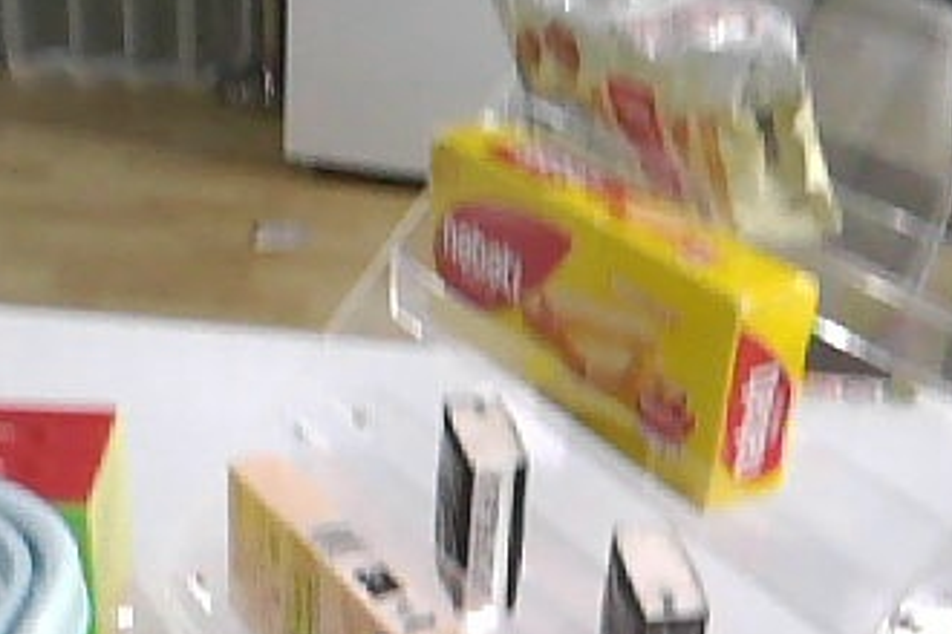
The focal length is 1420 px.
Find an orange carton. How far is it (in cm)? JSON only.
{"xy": [644, 318], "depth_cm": 50.3}
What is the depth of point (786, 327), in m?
0.48
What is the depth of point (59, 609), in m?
0.36
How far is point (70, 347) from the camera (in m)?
0.87
